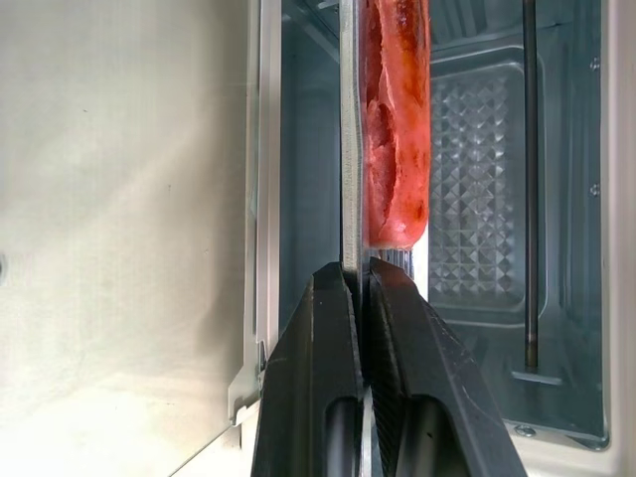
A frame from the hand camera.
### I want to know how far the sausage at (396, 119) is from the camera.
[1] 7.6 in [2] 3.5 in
2

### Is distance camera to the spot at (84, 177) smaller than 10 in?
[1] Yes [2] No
1

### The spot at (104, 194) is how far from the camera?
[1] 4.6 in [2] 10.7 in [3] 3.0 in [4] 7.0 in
4

